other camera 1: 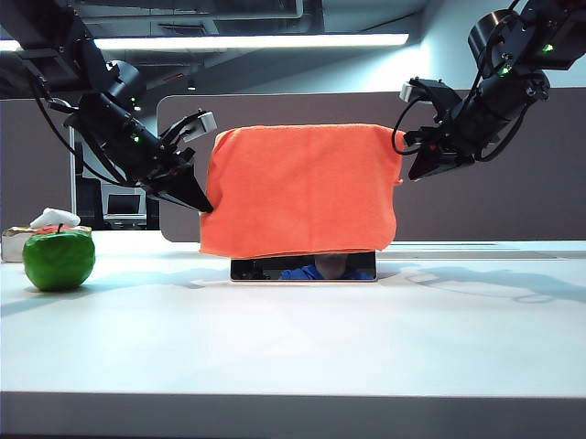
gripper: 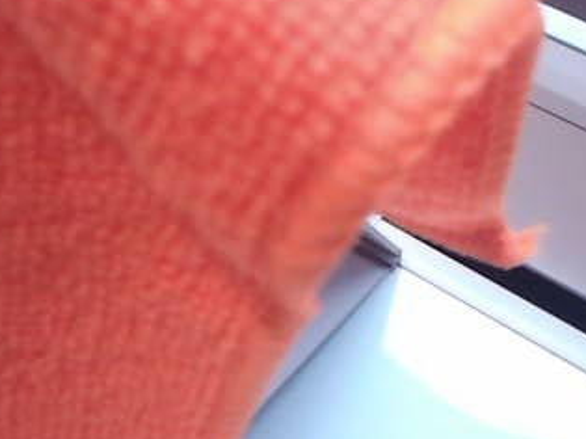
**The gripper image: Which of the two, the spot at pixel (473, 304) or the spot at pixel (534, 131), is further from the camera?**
The spot at pixel (534, 131).

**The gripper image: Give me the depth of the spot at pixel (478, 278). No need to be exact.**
Around 303 mm.

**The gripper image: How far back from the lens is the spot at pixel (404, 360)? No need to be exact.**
Around 281 mm.

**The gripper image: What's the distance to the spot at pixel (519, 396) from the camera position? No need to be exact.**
Around 273 mm.

